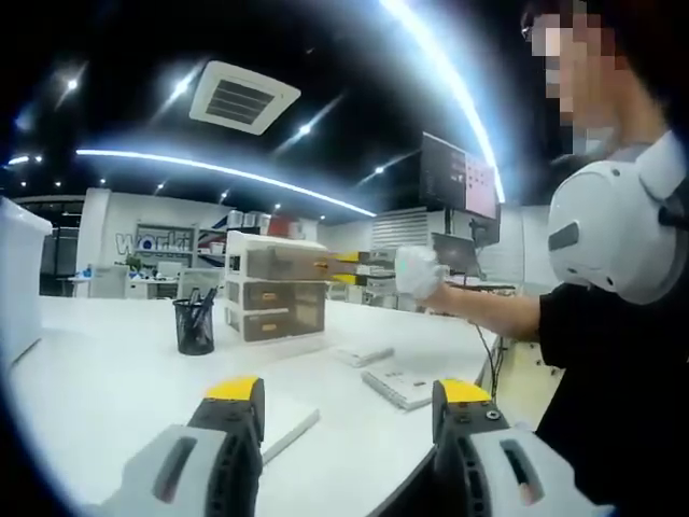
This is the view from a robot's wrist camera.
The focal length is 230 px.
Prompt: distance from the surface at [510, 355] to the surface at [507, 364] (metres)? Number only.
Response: 0.32

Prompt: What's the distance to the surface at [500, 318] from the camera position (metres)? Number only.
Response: 0.37

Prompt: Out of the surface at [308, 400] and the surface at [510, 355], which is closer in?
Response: surface at [308, 400]

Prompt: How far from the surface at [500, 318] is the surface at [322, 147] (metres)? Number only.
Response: 3.34

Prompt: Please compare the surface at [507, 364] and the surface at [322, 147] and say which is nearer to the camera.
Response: surface at [507, 364]

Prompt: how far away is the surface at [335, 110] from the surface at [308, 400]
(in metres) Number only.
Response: 2.82

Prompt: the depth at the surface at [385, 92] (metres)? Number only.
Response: 1.81

